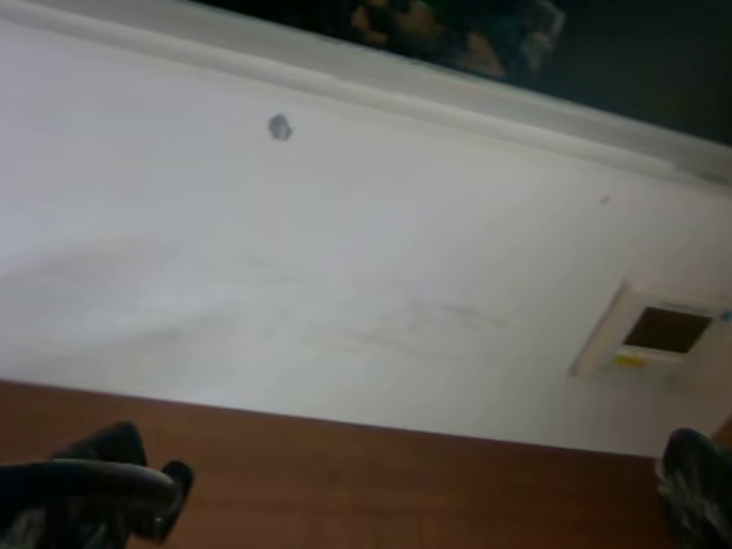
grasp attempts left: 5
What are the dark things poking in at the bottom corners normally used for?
They look like the gripper's fingers, which are normally used for grasping and holding objects.

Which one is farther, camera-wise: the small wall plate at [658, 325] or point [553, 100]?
the small wall plate at [658, 325]

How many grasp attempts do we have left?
There are 5 grasp attempts left.

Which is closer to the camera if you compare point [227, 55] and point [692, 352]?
point [227, 55]

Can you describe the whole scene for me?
The view is tilted and blurry, with a broad white surface running across the middle and a brown strip below it. A pale fixture with a dark window sits on the right, and a dark area lies beyond a pale ledge at the top. Dark gripper parts show in both bottom corners.

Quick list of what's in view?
A white wall-like surface with marks on it, a reddish-brown surface, a pale fixture with a dark rectangle, a dark area along the top, and dark gripper parts at the bottom corners.

